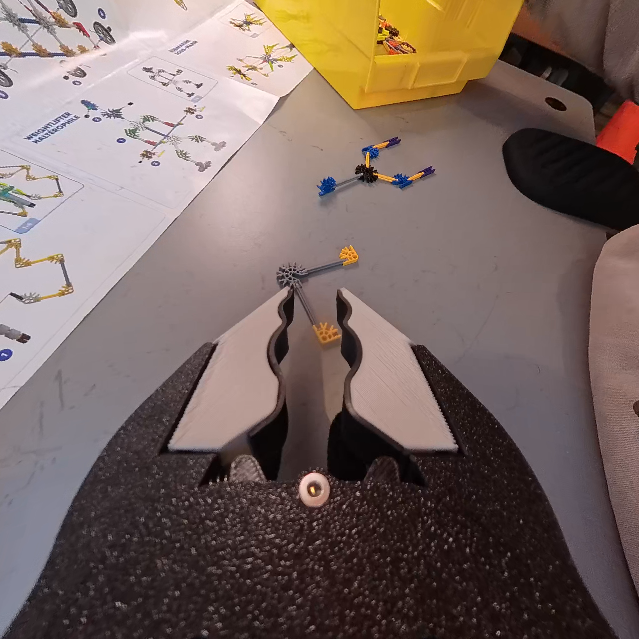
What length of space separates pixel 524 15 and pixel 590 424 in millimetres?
623

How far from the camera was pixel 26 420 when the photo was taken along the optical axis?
0.133 m

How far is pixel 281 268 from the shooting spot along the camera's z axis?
0.196m

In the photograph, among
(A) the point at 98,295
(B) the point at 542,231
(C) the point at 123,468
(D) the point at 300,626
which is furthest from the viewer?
(B) the point at 542,231

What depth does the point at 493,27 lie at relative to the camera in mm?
318

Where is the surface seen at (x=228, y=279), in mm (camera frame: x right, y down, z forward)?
(-64, -28, 188)

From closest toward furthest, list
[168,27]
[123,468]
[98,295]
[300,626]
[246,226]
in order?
[300,626] < [123,468] < [98,295] < [246,226] < [168,27]

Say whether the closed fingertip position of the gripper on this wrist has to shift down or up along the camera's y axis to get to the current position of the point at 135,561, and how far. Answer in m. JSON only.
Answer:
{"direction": "down", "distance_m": 0.053}

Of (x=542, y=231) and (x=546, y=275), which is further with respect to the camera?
(x=542, y=231)

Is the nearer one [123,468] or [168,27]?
[123,468]

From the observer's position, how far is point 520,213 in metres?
0.281

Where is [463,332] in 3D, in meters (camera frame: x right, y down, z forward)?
(0.110, 0.010, 0.204)

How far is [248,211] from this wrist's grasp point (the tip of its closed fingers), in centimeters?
11.3

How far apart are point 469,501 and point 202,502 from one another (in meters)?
0.052

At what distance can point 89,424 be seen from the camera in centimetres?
13.7

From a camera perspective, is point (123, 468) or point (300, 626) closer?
point (300, 626)

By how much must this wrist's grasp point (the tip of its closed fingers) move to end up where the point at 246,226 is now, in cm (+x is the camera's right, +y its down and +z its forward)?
(-5.7, -5.9, 5.8)

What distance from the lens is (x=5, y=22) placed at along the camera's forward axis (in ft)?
0.691

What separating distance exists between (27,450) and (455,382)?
0.629 feet

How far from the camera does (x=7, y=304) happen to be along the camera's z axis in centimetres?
15.4

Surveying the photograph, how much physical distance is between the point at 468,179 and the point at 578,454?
10.50 inches

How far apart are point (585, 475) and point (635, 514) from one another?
2.5 cm

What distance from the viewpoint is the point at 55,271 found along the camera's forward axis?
0.550 feet

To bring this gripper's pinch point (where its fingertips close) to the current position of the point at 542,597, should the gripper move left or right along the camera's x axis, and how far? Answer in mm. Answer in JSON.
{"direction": "right", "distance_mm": 33}

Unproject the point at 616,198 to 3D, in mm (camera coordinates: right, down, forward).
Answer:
(322, -131, 291)

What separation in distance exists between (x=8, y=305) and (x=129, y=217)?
0.087 metres

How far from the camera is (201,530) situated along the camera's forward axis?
0.152 ft
